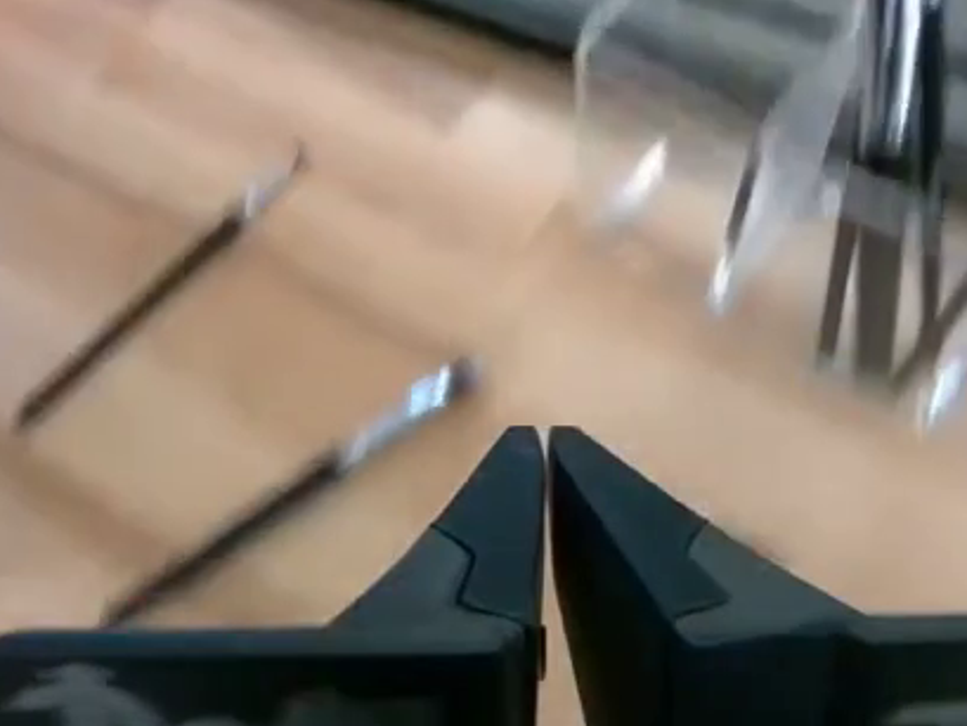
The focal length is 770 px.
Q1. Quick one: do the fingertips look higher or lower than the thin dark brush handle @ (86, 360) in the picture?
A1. lower

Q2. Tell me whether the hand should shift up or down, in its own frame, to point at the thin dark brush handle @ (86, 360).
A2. down

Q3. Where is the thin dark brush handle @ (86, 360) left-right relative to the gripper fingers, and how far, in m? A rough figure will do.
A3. left: 0.15 m

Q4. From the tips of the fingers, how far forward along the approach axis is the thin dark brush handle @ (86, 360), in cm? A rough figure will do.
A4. 15 cm

